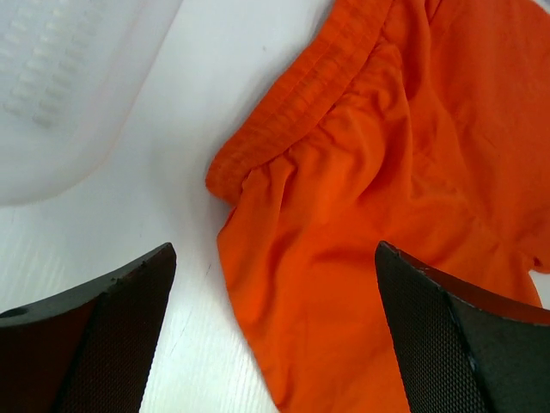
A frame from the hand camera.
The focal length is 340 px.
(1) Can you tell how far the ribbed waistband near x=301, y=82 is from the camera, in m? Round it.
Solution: 0.25 m
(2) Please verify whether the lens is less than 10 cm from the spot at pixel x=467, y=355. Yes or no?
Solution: Yes
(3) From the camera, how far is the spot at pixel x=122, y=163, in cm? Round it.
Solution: 23 cm
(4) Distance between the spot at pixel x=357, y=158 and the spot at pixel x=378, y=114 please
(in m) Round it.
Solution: 0.05 m
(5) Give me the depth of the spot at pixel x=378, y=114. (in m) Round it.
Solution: 0.26 m
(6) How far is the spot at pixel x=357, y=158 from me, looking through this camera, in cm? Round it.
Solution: 24 cm
